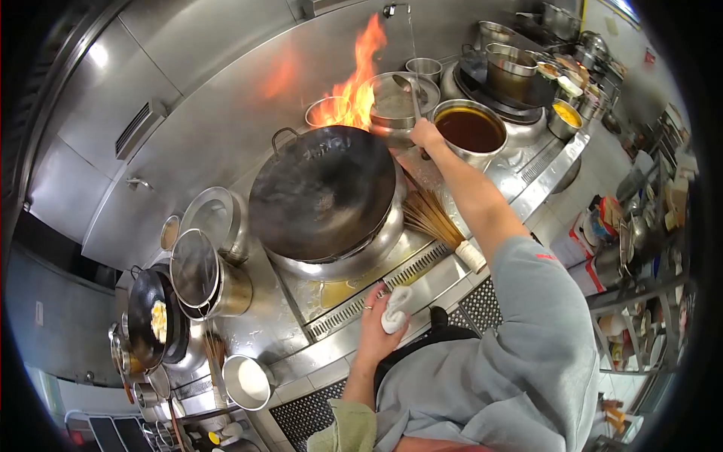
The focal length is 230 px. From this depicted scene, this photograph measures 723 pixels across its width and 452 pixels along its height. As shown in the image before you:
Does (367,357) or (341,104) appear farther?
(341,104)

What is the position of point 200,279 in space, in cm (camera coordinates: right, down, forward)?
(-46.7, 15.8, 59.7)

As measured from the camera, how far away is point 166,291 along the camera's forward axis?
624 millimetres

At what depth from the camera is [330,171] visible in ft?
2.379

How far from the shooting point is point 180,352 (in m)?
0.626

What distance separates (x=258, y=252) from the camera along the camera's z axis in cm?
81.5

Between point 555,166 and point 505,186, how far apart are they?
26.9 centimetres

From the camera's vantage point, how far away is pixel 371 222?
579 millimetres

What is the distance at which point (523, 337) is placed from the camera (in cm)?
14.9

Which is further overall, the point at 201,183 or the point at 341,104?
the point at 201,183

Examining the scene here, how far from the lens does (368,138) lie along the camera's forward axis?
0.643 metres

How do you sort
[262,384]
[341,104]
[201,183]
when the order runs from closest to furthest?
1. [262,384]
2. [341,104]
3. [201,183]

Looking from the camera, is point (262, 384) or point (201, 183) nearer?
point (262, 384)

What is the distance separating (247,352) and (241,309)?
158 millimetres

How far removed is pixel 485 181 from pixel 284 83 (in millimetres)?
873

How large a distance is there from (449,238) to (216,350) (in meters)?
0.859

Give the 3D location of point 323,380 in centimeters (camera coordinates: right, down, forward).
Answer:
(-16.9, 94.6, 120.1)

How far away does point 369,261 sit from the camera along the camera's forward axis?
73.6 centimetres

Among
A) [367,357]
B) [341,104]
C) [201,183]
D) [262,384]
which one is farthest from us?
[201,183]

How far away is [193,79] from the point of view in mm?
627

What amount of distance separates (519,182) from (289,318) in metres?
0.921

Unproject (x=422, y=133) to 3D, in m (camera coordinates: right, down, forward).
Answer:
(0.159, -0.209, 0.464)

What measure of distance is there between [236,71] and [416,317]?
158.8cm
